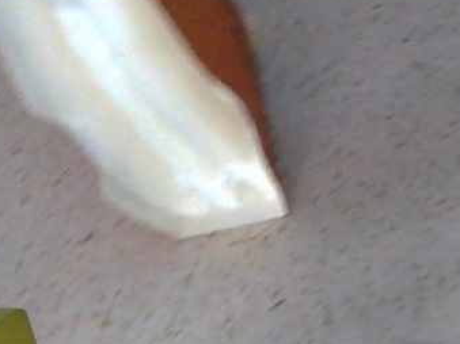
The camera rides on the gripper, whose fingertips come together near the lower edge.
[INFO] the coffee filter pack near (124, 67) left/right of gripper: left
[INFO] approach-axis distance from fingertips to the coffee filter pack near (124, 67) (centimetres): 10.1
